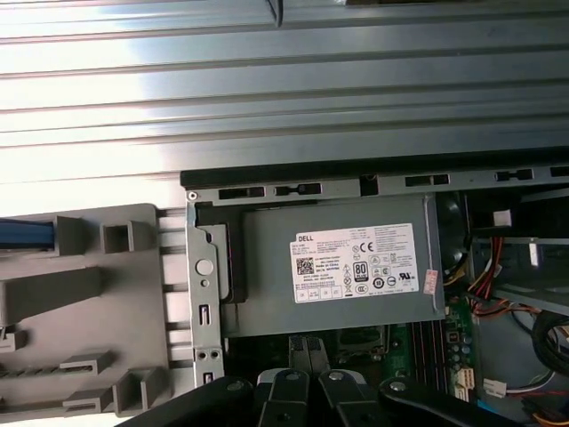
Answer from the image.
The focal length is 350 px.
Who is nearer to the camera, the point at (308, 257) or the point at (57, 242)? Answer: the point at (308, 257)
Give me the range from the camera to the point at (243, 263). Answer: roughly 20.9 cm
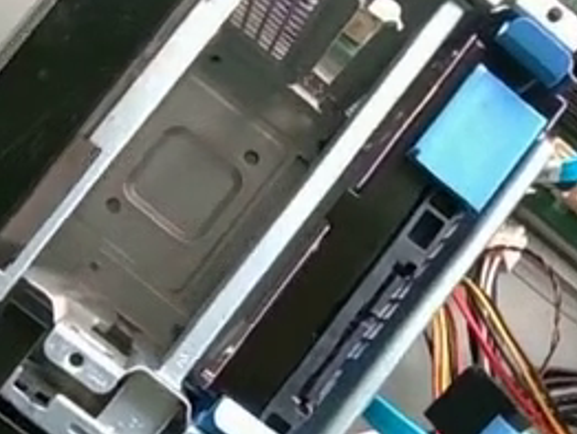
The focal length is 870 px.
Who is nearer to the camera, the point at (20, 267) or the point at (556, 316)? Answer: the point at (20, 267)
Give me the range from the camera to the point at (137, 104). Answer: roughly 17.6 cm
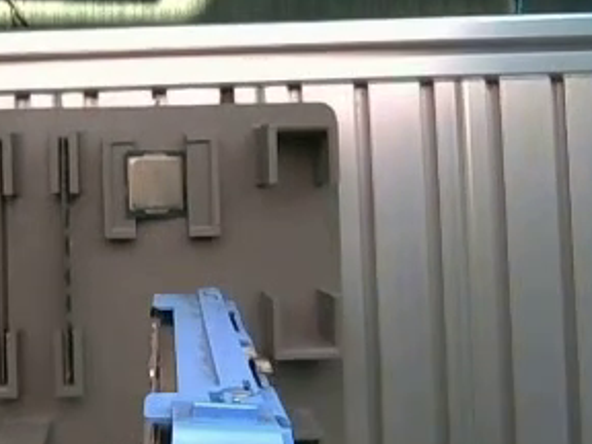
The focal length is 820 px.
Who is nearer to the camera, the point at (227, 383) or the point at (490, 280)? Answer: the point at (227, 383)
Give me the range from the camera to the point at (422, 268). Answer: roughly 50.2 cm
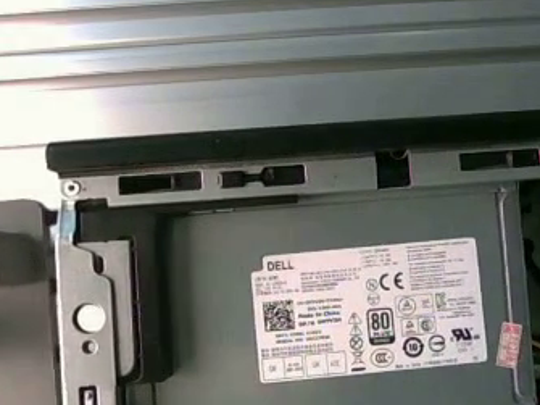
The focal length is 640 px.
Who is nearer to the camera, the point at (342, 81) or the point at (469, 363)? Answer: the point at (469, 363)
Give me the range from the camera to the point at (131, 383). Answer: roughly 20.6 cm
